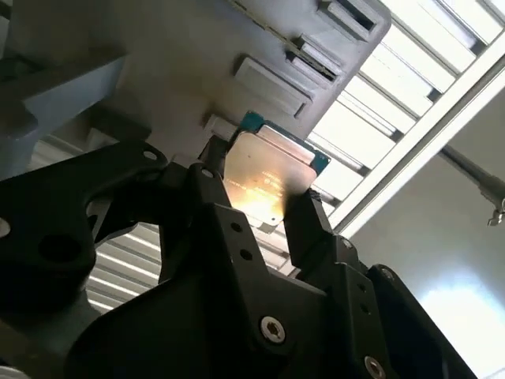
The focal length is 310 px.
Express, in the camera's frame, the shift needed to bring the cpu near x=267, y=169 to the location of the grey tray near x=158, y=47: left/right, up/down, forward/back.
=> 72 millimeters left, 90 millimeters up, 78 millimeters forward
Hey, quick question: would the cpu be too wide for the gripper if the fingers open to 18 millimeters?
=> Yep
